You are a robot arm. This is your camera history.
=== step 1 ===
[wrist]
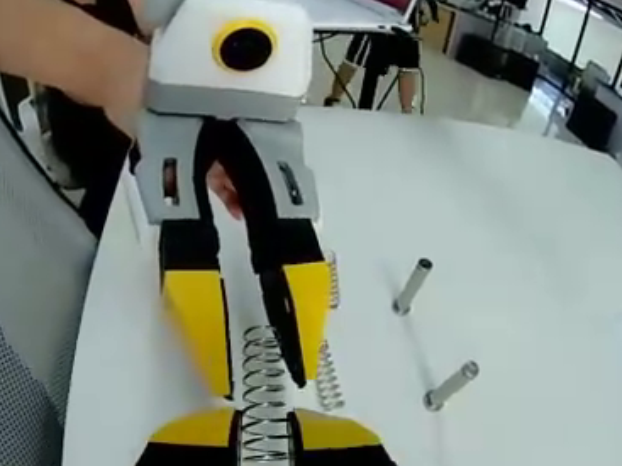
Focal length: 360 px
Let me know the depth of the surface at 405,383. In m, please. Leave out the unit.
0.251
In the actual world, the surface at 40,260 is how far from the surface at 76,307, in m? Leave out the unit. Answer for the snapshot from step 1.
0.057
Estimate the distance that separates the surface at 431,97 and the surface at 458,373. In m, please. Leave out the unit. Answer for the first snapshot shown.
3.123
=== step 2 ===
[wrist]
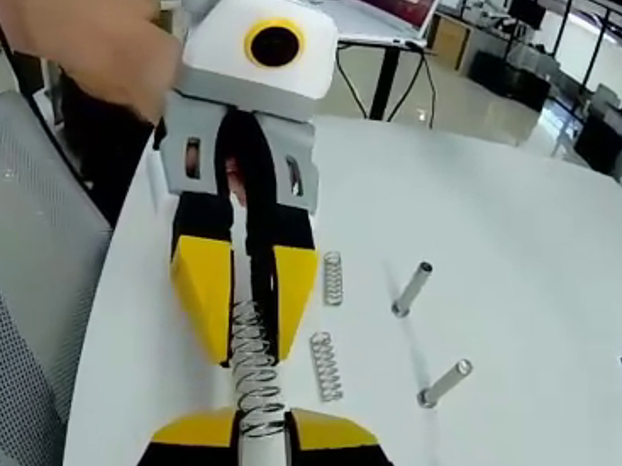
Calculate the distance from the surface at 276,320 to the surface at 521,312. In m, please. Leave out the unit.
0.341
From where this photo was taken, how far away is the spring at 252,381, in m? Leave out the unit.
0.122
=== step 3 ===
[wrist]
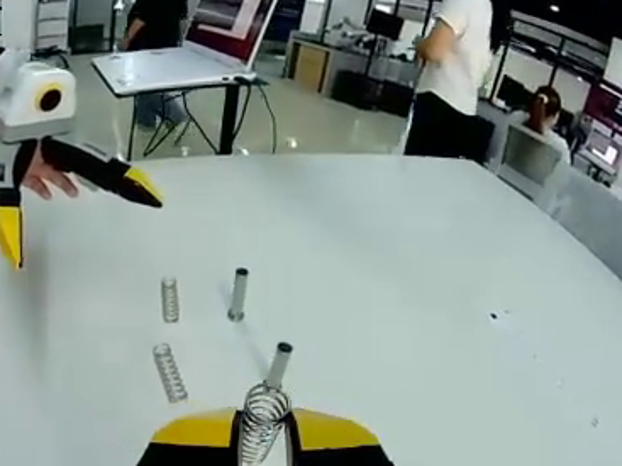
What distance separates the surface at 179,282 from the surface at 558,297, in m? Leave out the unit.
0.707
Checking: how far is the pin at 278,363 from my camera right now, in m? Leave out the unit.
0.271
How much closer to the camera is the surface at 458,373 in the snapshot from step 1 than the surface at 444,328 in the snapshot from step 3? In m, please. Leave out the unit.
0.218
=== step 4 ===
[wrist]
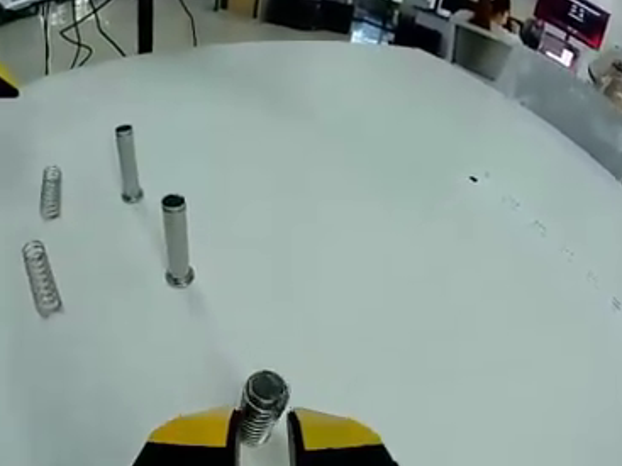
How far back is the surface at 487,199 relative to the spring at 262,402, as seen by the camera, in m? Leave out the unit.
0.276
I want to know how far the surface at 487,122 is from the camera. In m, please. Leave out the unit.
0.621
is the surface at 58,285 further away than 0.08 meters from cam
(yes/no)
Yes.
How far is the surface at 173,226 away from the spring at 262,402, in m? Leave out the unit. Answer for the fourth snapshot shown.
0.100
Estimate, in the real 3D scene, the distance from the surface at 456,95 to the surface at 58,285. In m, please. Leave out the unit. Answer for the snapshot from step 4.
0.772
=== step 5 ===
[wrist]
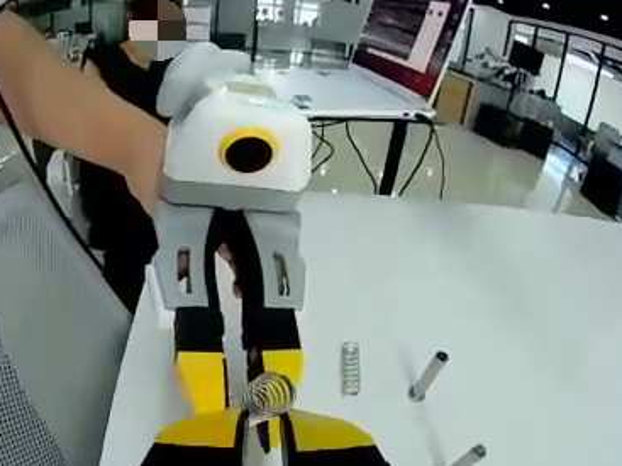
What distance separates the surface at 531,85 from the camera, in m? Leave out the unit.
4.057
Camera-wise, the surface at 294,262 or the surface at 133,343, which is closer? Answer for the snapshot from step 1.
surface at 294,262
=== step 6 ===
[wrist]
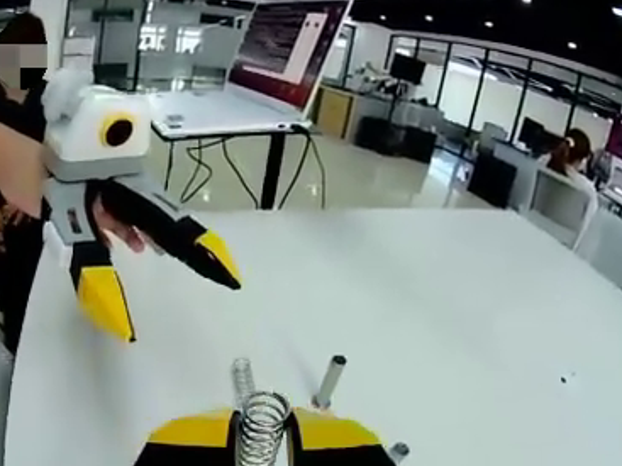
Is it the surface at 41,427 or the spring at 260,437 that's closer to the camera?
spring at 260,437
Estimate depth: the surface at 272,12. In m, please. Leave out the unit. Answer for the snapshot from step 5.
4.671
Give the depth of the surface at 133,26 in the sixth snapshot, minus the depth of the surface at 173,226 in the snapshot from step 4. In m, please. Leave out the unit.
4.140
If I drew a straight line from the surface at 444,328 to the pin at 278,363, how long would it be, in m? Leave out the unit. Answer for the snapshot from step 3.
0.255
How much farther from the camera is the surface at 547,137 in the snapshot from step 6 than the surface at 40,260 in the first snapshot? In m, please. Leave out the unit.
3.787
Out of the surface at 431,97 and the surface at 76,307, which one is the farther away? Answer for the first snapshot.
surface at 431,97
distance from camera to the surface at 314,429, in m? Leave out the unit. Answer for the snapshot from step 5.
0.095
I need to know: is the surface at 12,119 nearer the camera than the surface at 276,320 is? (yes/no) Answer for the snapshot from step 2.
No.
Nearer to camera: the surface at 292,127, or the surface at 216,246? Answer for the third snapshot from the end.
surface at 216,246
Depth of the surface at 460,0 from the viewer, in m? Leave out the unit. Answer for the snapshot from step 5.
0.500
